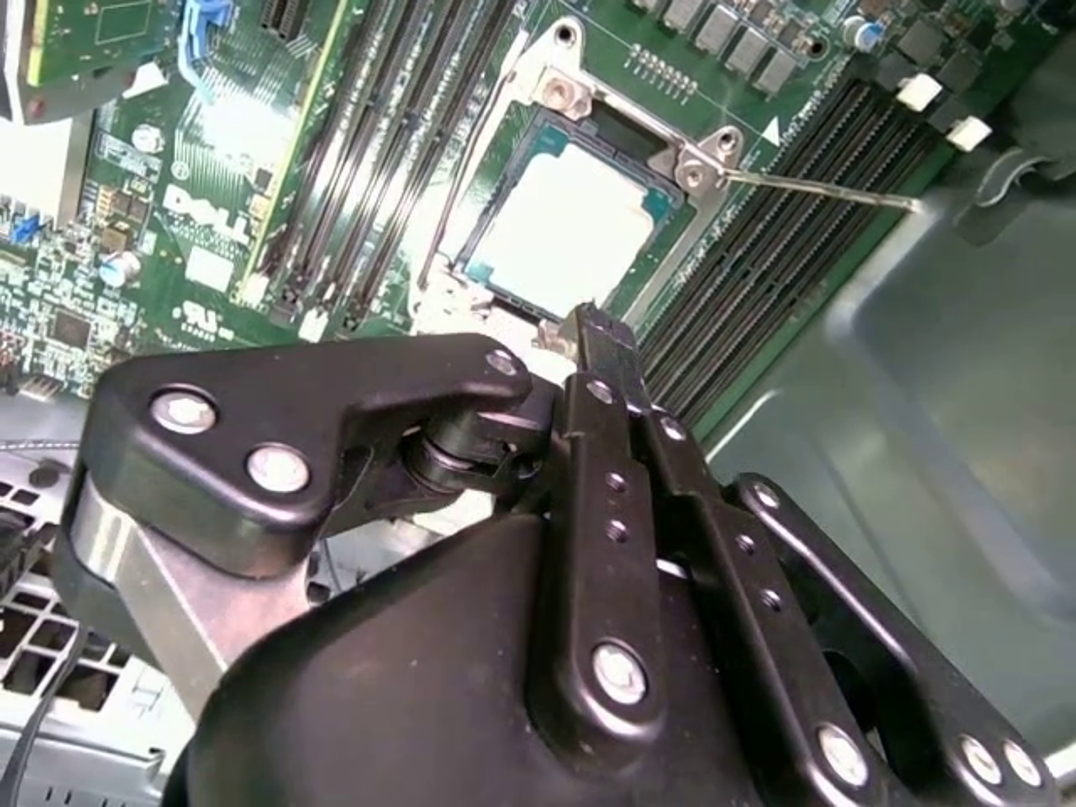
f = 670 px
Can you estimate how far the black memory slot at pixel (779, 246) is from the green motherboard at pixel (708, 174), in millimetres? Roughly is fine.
36 mm
